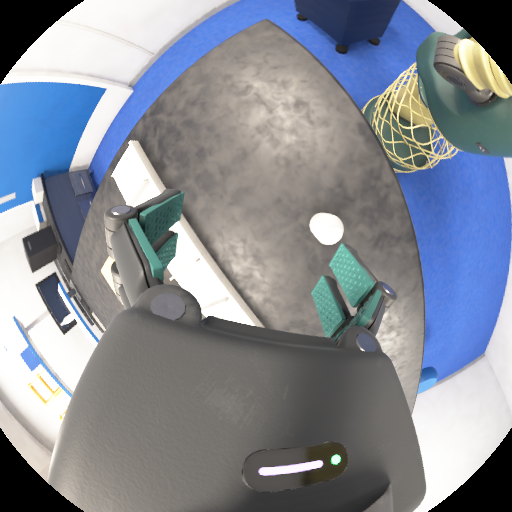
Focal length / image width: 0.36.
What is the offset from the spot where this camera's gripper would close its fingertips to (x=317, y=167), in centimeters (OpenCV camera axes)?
(14.3, -20.1, 25.4)

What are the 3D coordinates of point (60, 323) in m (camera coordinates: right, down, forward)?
(-2.042, 0.705, 1.063)

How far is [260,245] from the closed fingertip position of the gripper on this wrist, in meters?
0.373

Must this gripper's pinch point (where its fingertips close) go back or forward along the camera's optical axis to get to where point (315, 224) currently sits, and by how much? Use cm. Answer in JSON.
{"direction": "forward", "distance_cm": 21.5}

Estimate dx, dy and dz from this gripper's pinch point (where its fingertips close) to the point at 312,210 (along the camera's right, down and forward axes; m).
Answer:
(0.137, -0.105, 0.299)

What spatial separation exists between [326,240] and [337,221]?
4.2 centimetres

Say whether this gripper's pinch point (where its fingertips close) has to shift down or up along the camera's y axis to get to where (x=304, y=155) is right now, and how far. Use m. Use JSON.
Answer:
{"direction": "up", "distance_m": 0.229}

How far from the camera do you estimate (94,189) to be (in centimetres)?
167.3

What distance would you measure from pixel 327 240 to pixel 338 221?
0.043 m

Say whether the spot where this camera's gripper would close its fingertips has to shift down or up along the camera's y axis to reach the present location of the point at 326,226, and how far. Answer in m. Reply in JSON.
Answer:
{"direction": "up", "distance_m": 0.047}

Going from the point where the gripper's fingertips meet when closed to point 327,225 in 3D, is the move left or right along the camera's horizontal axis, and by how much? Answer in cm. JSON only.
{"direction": "right", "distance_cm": 12.7}

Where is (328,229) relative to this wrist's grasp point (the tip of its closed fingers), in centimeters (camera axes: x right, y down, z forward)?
(12.5, -4.1, 17.4)

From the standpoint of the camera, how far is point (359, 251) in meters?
0.434

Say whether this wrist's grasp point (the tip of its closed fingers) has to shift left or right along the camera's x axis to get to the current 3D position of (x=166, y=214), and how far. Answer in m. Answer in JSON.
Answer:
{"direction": "left", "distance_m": 0.048}

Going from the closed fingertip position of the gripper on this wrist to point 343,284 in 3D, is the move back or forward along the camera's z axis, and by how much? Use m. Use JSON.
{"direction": "back", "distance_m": 0.019}

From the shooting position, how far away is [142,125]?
0.432 metres

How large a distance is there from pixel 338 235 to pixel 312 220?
0.420ft

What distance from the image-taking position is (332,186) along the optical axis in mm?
392

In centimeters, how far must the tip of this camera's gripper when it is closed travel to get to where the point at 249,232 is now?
37.0

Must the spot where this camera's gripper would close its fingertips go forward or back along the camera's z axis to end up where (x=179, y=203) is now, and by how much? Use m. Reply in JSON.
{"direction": "back", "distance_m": 0.023}
